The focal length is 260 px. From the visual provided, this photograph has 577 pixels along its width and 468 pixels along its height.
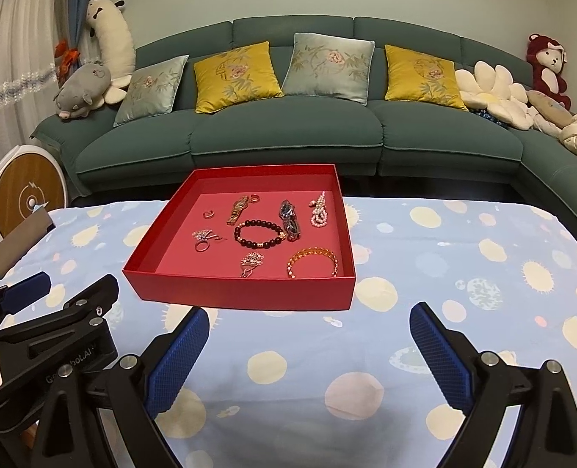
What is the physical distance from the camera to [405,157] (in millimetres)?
830

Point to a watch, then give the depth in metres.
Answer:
(289, 219), 0.355 metres

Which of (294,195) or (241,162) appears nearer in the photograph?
(294,195)

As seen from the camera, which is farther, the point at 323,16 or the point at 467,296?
the point at 323,16

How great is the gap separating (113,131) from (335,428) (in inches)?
56.51

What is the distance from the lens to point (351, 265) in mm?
233

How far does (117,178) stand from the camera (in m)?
0.955

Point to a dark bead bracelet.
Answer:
(260, 234)

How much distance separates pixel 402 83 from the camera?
3.288 feet

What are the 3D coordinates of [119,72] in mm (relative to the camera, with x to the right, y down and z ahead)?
(-1153, -1057, 1213)

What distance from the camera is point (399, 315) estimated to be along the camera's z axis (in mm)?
233

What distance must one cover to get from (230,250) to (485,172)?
1.069m

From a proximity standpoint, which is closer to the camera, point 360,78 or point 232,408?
point 232,408

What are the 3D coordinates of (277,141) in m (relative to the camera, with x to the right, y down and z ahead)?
(-0.040, -0.311, 0.843)

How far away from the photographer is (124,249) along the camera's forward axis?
340mm

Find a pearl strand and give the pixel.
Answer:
(319, 210)

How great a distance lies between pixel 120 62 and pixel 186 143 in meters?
1.155

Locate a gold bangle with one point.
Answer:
[312,261]

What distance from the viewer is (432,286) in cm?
25.5

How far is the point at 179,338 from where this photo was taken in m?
0.078

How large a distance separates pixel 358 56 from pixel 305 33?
0.326 metres
